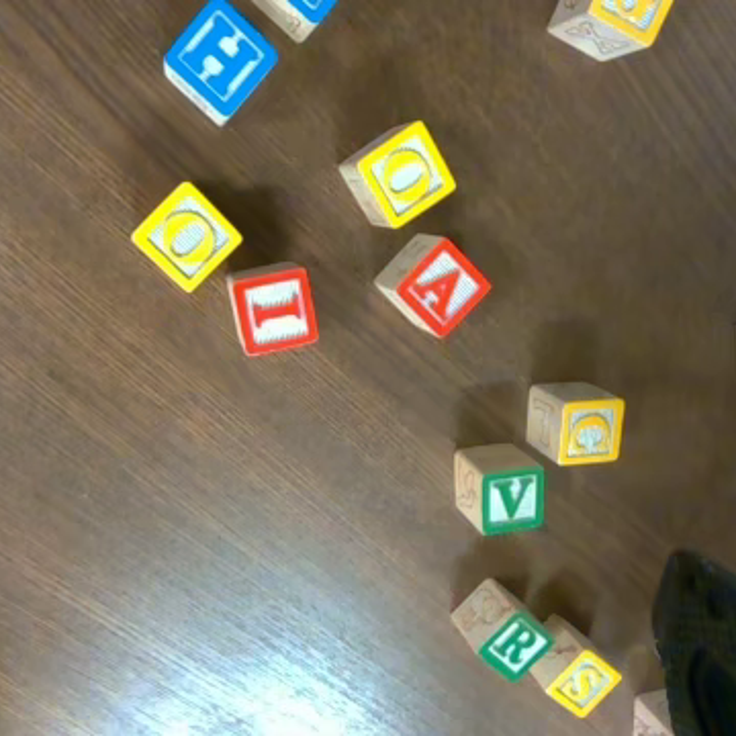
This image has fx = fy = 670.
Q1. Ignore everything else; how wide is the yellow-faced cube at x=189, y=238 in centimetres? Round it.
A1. 3

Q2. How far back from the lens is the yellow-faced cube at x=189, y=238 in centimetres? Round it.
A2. 25

